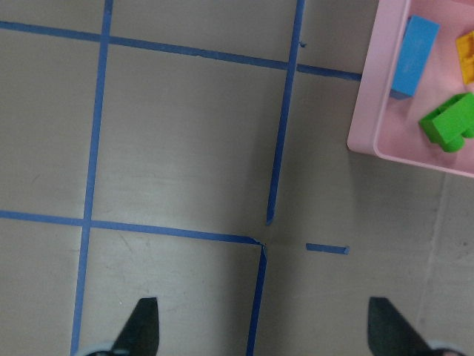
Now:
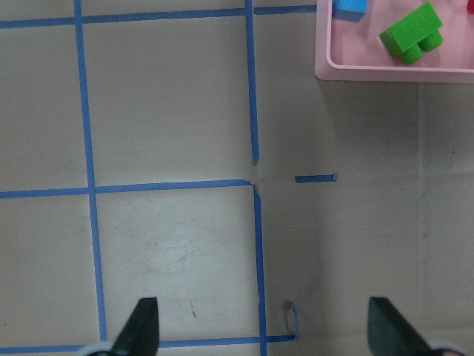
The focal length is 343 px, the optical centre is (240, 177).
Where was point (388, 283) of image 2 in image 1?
out of view
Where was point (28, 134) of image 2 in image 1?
[25, 151]
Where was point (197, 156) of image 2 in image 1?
[208, 206]
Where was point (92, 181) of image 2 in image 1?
[88, 213]
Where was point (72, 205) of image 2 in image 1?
[62, 235]
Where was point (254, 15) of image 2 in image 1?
[296, 72]
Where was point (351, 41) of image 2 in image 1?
[388, 116]
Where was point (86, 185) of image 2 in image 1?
[81, 217]
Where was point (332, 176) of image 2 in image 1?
[343, 249]
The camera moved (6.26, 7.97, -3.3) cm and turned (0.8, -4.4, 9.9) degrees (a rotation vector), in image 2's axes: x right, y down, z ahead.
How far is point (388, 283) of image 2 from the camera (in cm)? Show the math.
Same point in image 1: out of view, so can't triangulate
Depth by eye: about 51.2 cm
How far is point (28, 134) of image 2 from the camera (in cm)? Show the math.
Same point in image 1: (25, 151)
Lens distortion: small
Without the rotation = (25, 151) rotated by (-0.8, 4.4, -9.9) degrees = (59, 190)
Disparity in y = 190 - 134 = 56 px
Pixels from centre = 190 - 177 = 13 px
Depth = (focal length * move down - pixels from centre * move ahead) / disparity = (343 * 7.97 - 13 * (-3.3)) / 56 = (2733.71 - (-42.9)) / 56 = 2776.61 / 56 = 49.6 cm
